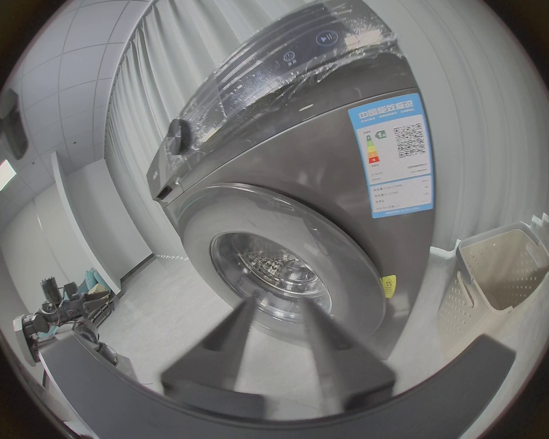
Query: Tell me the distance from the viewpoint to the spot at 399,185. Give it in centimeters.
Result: It's roughly 11.2 cm from the lens.
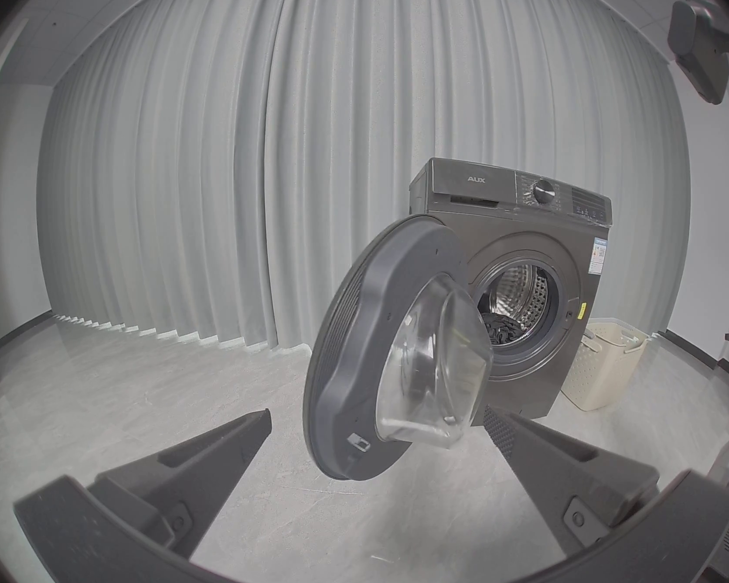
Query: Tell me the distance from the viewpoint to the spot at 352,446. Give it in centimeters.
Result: It's roughly 23.0 cm from the lens.
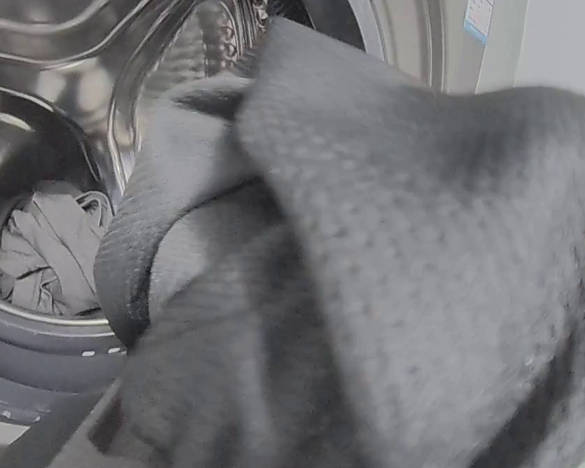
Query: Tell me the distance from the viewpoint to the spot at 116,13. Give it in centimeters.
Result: It's roughly 31.7 cm from the lens.
